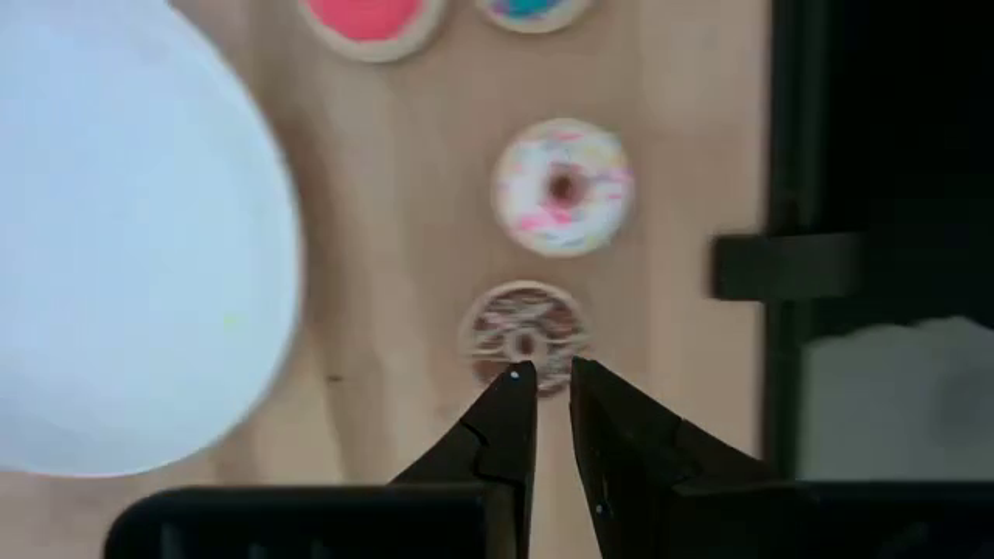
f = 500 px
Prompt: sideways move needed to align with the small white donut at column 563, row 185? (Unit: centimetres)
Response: 1.3 cm right.

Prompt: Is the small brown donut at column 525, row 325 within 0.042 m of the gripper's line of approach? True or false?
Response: True.

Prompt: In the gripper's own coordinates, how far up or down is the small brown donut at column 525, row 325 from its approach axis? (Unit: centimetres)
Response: 3.1 cm down.

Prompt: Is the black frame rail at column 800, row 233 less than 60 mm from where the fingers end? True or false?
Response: False.

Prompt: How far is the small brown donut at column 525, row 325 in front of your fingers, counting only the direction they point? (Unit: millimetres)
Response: 93 mm.

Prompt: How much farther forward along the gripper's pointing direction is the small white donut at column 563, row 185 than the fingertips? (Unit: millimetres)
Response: 94 mm.

